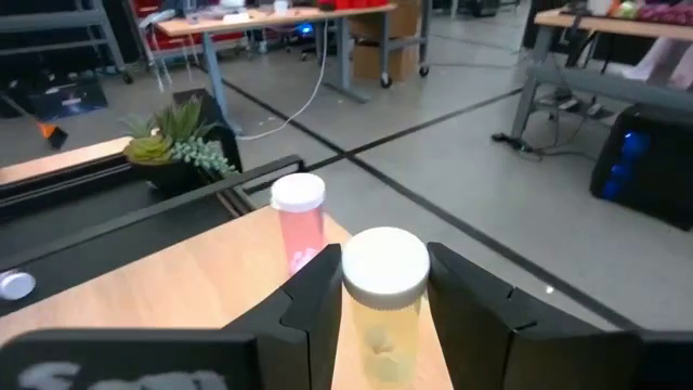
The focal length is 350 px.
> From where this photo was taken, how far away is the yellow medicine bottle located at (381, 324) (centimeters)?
10.3 cm
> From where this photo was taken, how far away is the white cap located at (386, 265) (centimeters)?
9.9 cm
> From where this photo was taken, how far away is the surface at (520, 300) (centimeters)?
6.7 cm
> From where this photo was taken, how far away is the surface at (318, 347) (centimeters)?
6.7 cm
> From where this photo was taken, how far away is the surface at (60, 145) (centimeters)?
252.1 cm
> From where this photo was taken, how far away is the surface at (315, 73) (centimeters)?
387.8 cm
